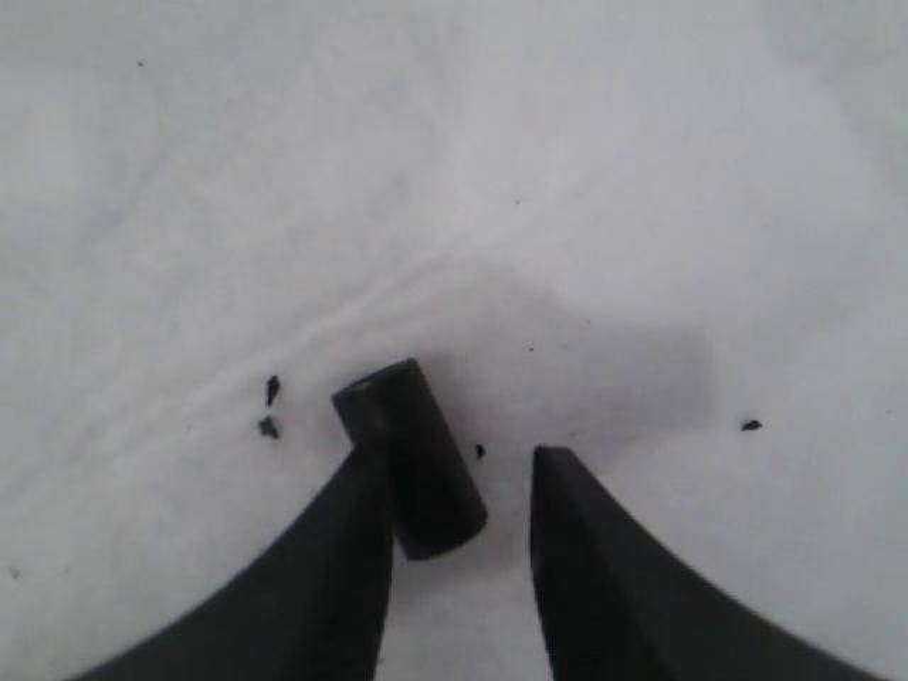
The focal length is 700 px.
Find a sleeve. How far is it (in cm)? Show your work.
Position in the image: (412, 456)
Endpoints: (372, 375), (453, 548)
Span in the image = √((453 - 372)² + (548 - 375)²) = 191 px
Actual span ≈ 3.5 cm
Distance = focal length × actual span / span in the image = 700 × 3.5 / 191 = 12.8 cm
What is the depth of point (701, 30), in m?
0.165
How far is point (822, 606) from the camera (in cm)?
15.9
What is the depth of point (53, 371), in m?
0.125
